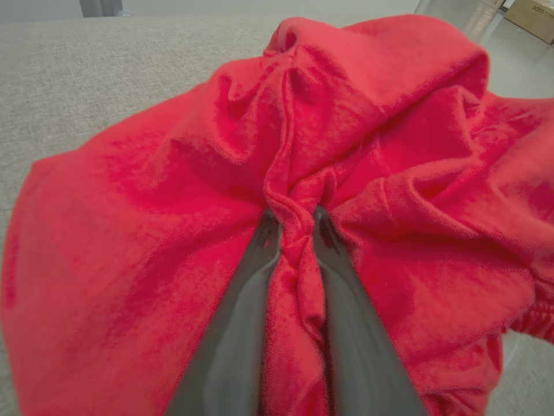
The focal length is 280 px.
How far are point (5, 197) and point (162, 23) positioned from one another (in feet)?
0.707

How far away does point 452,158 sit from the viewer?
93 mm

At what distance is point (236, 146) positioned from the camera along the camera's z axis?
9.3cm

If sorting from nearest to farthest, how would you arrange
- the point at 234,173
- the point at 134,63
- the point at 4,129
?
the point at 234,173 → the point at 4,129 → the point at 134,63

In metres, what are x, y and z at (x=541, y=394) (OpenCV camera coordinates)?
(0.154, 0.109, 0.153)

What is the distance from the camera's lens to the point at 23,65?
0.179m

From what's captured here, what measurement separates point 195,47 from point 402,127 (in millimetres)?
213

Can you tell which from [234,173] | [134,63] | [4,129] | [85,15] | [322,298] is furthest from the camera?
[85,15]

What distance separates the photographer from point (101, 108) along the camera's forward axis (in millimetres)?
169

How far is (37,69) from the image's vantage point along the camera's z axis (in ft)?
0.586

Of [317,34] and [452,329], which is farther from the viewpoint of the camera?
[317,34]

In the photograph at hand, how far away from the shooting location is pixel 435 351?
3.13 inches

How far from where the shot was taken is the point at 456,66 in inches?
3.78

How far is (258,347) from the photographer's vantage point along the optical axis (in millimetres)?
63

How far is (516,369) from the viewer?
153 millimetres

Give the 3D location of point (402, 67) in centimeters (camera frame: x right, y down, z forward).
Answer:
(4.6, -5.2, 10.0)

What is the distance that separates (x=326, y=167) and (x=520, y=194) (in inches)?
2.48

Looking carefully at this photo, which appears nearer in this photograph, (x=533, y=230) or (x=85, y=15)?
(x=533, y=230)

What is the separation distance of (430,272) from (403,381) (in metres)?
0.043

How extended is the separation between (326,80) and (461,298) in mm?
81

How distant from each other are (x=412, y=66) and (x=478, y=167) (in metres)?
0.043

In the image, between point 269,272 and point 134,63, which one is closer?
point 269,272

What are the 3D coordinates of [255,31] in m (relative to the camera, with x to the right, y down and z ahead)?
(-0.023, -0.189, 0.293)
